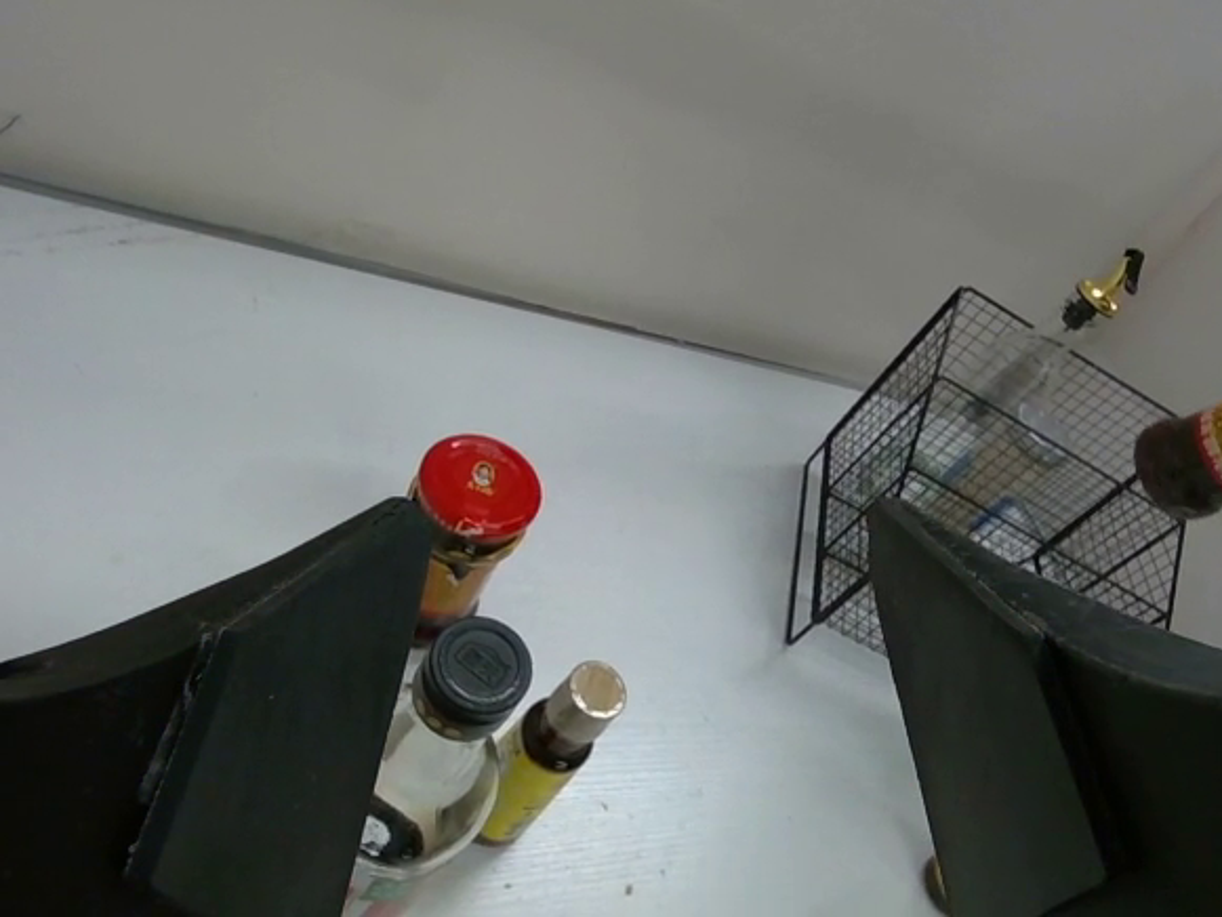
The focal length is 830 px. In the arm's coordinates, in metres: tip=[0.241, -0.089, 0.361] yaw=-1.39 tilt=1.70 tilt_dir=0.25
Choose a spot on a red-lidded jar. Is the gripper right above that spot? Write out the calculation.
Red-lidded jar: at (478, 491)
Spot straight below the gripper: (383, 882)
Gap right in the picture ≈ 0.003 m
Gap up in the picture ≈ 0.193 m
Picture right, in the arm's axes = (cos(yaw), sin(yaw)) = (cos(-1.39), sin(-1.39)) = (0.180, -0.984)
Picture up, in the arm's axes = (-sin(yaw), cos(yaw)) = (0.984, 0.180)
Move = gap right × picture right + gap up × picture up = 0.003 × (0.180, -0.984) + 0.193 × (0.984, 0.180) = (0.190, 0.032) m
Target = tip + move = (0.241, -0.089) + (0.190, 0.032) = (0.431, -0.057) m
Distance to move = √(0.190² + 0.032²) = 0.193 m
Lined up (within 0.02 m)? 0.193 ≥ 0.02, so no
